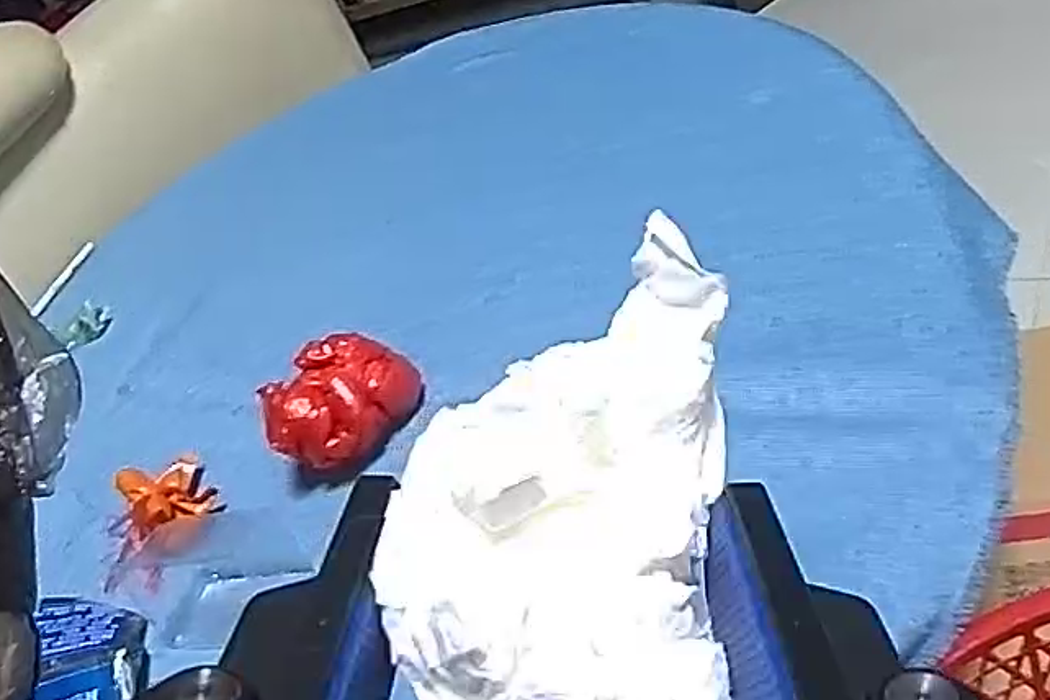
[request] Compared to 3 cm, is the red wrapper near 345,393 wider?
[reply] yep
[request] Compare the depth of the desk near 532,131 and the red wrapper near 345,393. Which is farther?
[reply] desk
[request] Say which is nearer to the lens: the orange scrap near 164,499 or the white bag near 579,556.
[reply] white bag
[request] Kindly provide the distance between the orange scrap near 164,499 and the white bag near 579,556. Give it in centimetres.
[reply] 47.7
